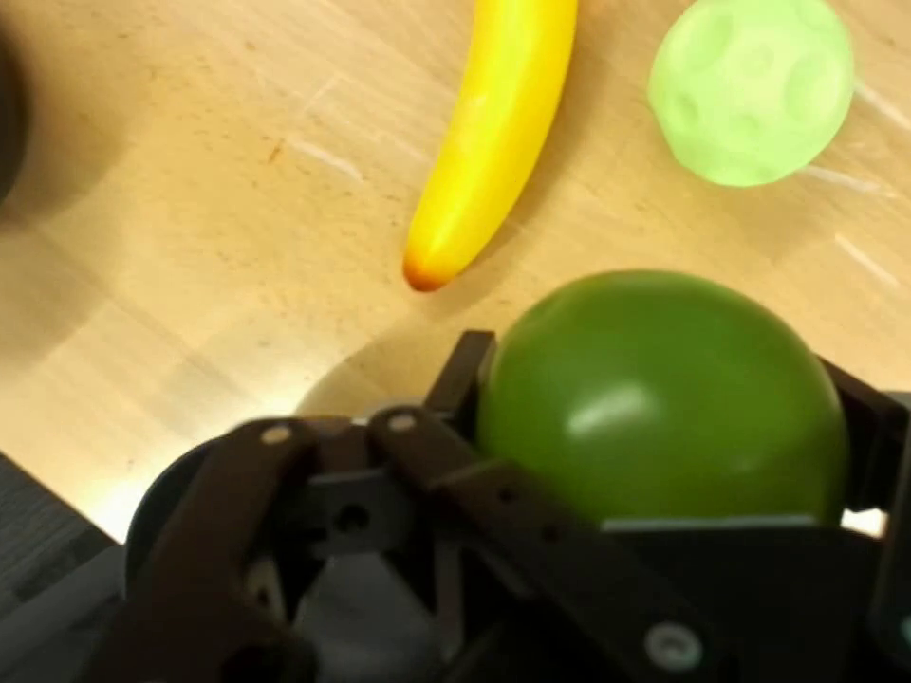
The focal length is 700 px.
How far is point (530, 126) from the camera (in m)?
0.273
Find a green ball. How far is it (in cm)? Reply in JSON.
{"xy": [750, 86], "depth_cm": 23.4}
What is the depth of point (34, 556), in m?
1.453
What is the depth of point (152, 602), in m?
0.079
